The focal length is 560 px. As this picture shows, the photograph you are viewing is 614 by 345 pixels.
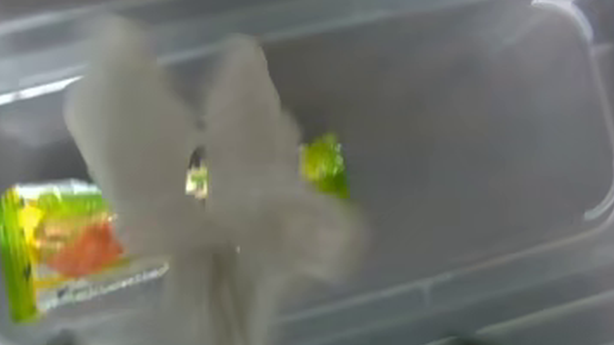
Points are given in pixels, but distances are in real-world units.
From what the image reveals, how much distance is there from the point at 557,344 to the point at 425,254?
68mm

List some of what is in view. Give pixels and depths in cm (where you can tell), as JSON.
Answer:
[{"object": "white paper scrap", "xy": [207, 195]}, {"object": "clear tub", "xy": [494, 92]}, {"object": "snack wrapper", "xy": [61, 247], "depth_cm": 19.2}]

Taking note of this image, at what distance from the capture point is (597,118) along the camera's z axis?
0.863ft

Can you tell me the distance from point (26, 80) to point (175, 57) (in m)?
0.060

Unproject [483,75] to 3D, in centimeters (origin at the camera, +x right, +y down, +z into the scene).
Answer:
(7.8, -4.3, 25.5)

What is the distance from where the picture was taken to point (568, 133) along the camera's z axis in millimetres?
261

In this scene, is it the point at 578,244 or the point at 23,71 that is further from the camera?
the point at 578,244

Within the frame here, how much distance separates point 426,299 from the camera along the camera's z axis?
0.245m

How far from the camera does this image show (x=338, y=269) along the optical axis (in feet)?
0.785

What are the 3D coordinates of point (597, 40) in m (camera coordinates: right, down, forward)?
(0.130, -0.059, 0.262)

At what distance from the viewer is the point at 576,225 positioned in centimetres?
26.0

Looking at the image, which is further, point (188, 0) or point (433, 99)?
point (433, 99)

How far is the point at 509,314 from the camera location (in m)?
0.251

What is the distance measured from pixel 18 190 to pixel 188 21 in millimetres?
93

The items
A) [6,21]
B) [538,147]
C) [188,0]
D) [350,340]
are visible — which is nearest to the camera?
[6,21]

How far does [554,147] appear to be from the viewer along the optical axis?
0.259 metres

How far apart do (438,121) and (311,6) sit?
0.245 ft

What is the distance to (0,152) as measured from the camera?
0.705 ft
